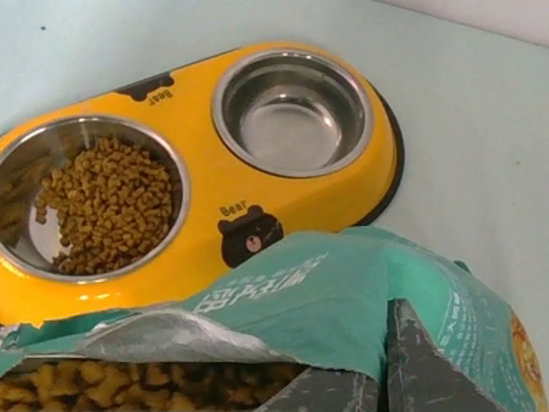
Prompt: Which is closer to the camera if you compare the spot at pixel <240, 155> and the spot at pixel <115, 29>?
Response: the spot at pixel <240, 155>

Prompt: Which is closer to the camera if you compare the spot at pixel <172, 402> and the spot at pixel <391, 72>?
Response: the spot at pixel <172, 402>

Prompt: Which is closer to the camera if you compare the spot at pixel <70, 45> and the spot at pixel <102, 378>?
Response: the spot at pixel <102, 378>

